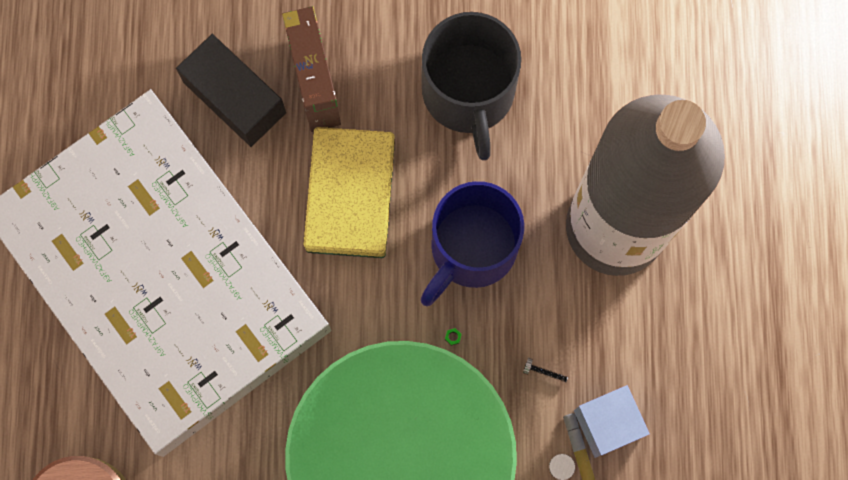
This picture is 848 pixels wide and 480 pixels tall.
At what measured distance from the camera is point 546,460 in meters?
1.166

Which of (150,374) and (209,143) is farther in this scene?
(209,143)

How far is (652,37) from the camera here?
1.244 meters

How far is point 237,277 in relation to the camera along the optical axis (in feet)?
3.795

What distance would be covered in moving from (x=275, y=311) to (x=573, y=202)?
0.262 metres

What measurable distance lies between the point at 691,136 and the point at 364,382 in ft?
1.264

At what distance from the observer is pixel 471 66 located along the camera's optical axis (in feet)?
4.046

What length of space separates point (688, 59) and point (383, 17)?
27.4 centimetres

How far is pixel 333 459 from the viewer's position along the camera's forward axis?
3.787ft

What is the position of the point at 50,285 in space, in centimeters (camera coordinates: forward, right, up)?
(115.5, -30.9, -3.8)

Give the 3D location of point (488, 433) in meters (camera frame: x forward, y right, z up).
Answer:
(1.143, 0.053, -0.159)

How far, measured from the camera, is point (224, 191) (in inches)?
46.13

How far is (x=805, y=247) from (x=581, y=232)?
21.3 centimetres

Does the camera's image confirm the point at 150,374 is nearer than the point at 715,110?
Yes

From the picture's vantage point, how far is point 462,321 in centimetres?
119.0

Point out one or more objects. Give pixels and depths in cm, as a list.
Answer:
- block (611, 421): 113.0 cm
- bottle (644, 183): 95.2 cm

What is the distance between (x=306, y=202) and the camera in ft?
3.974

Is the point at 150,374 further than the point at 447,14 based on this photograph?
No
